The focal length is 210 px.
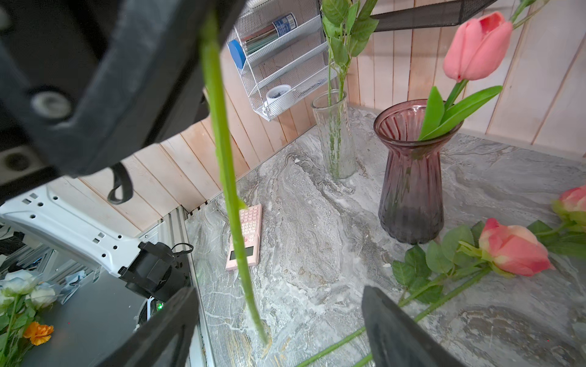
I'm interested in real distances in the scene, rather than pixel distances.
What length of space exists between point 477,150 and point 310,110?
524 millimetres

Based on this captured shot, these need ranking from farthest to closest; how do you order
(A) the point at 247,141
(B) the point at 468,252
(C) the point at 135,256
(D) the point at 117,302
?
(A) the point at 247,141
(D) the point at 117,302
(C) the point at 135,256
(B) the point at 468,252

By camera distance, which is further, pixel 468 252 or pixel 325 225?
pixel 325 225

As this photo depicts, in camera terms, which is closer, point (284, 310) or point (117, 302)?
point (284, 310)

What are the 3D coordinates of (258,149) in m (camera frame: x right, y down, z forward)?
(-0.087, -0.113, 0.785)

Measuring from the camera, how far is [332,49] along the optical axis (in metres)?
0.399

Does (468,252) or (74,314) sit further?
(74,314)

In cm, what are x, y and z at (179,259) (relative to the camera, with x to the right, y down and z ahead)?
(-27.0, 19.5, 54.4)

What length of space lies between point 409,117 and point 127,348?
36.4cm

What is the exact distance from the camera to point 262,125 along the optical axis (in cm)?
75.3

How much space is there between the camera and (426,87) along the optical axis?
1.895 feet

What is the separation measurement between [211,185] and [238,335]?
49.2 cm

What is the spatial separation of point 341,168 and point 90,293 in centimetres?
78.8

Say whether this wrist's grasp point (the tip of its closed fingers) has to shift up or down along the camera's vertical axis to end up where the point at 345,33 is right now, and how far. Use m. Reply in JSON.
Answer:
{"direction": "up", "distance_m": 0.316}

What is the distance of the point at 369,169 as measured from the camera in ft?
1.775

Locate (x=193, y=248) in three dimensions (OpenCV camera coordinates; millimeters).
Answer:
(-227, 161, 527)

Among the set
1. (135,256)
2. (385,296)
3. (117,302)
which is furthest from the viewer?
(117,302)

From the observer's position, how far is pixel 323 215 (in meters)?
0.492

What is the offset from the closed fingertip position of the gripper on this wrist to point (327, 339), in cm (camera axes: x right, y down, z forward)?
(7.3, 18.4, 22.9)

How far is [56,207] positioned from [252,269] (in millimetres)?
351

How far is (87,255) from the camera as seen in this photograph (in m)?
0.361

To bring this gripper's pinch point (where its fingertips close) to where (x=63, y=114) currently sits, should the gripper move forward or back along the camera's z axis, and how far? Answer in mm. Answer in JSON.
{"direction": "back", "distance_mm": 37}

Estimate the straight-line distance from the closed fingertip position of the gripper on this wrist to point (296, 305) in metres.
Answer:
0.325

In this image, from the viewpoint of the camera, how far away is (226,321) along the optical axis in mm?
401

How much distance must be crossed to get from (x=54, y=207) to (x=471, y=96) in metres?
0.571

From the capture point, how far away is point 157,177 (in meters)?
0.661

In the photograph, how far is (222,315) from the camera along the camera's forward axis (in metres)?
0.413
